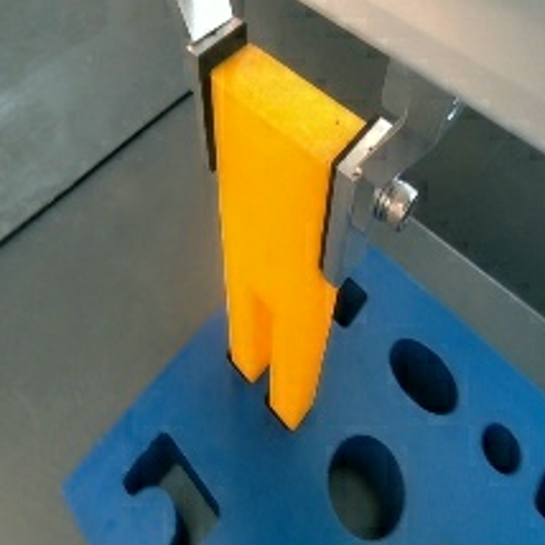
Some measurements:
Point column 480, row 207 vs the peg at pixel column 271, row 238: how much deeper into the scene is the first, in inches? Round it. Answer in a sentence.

Taking the peg at pixel column 271, row 238 as the reference, point column 480, row 207 is farther away by 8 inches.

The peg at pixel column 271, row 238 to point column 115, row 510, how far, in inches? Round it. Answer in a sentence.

The peg at pixel column 271, row 238 and point column 115, row 510 are 6 inches apart.

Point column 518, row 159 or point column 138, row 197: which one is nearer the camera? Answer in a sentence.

Of point column 518, row 159 and point column 138, row 197, the lower depth value goes to point column 518, row 159.

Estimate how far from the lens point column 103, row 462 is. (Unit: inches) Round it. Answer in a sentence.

The distance from the camera to point column 103, row 462 is 9 inches.

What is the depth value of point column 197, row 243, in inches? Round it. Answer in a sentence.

From where the picture was taken, point column 197, row 243 is about 14 inches away.

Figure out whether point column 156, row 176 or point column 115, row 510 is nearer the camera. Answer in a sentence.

Measured from the camera, the closer of point column 115, row 510 and point column 156, row 176 is point column 115, row 510.

